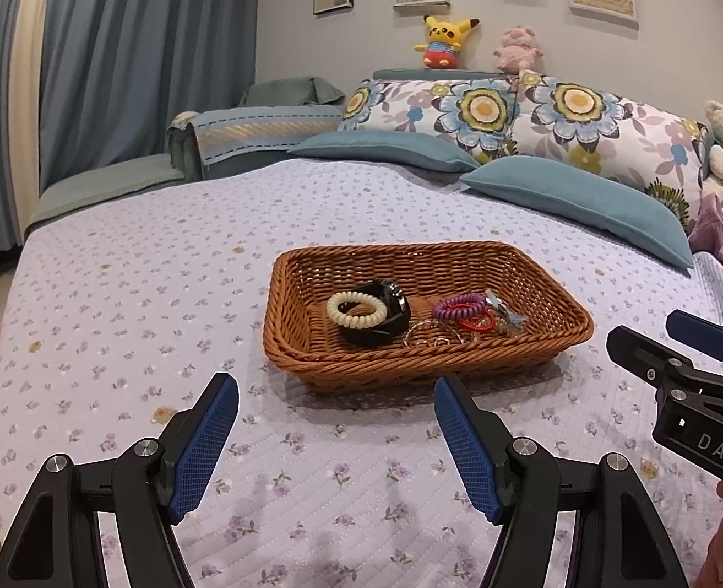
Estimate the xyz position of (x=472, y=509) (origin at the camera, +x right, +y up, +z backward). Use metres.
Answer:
(0.073, -0.137, -0.177)

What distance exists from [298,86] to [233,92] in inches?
27.14

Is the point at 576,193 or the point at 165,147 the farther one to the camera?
the point at 165,147

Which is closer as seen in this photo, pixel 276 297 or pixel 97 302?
pixel 276 297

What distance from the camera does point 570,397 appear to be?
25.9 centimetres

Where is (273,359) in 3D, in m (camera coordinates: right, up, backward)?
(-0.059, -0.044, -0.223)

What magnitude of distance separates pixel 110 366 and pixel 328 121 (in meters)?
1.335

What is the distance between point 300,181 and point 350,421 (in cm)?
76.3

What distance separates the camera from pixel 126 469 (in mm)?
59

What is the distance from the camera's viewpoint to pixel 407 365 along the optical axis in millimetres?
223

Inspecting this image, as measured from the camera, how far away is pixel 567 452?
208mm

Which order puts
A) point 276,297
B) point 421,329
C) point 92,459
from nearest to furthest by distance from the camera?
point 92,459 → point 276,297 → point 421,329

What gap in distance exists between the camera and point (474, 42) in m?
1.084

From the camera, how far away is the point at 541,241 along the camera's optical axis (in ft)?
1.958

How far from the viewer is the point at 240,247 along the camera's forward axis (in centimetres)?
50.6

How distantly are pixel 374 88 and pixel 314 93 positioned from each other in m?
0.597

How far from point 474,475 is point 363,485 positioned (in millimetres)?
139

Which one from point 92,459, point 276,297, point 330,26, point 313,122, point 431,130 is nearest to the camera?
point 92,459

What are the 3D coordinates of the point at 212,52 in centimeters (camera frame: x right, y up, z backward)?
(-99.5, 166.6, -173.5)

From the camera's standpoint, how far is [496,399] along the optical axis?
0.877 ft

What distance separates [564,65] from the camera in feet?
2.904

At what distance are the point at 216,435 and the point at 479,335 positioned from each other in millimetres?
278

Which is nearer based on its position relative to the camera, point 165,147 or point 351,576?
point 351,576
